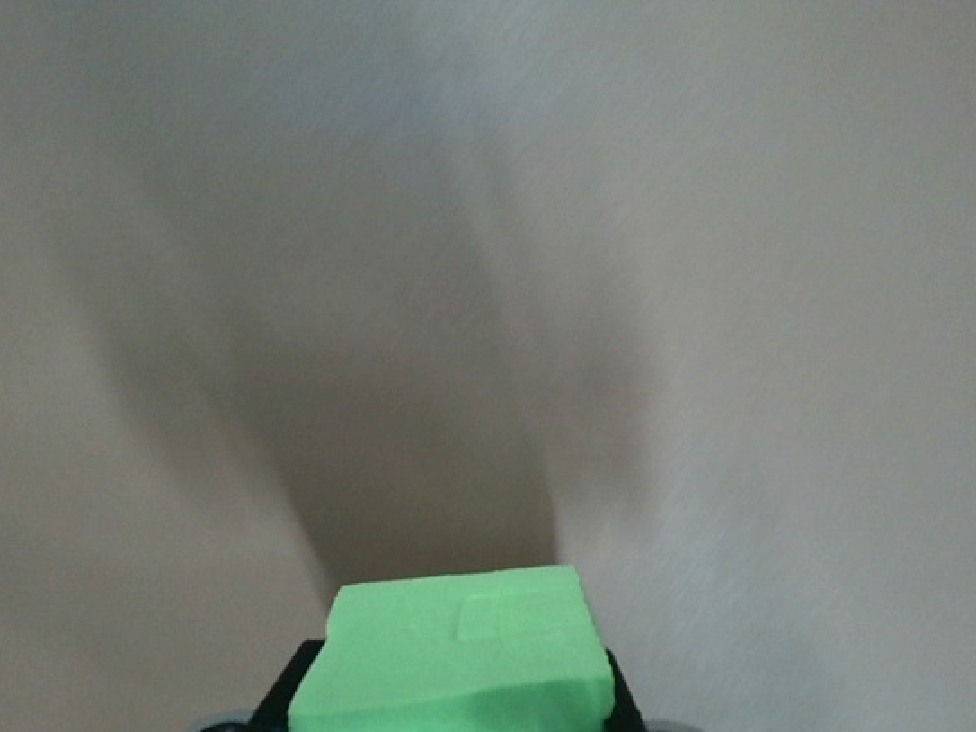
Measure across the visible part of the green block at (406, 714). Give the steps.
Real span ≈ 5.5 cm
Endpoints: (290, 714), (606, 714)
Span in pixels = 606 − 290 = 316 px
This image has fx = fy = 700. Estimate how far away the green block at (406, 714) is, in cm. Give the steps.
Distance = focal length × real span ÷ span in pixels = 700 × 5.5 ÷ 316 = 12.2 cm
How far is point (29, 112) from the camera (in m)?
0.18
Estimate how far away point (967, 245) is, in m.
0.17
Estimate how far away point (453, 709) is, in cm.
12.1
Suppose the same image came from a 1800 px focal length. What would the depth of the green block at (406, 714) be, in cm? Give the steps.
Distance = focal length × real span ÷ span in pixels = 1800 × 5.5 ÷ 316 = 31.3 cm
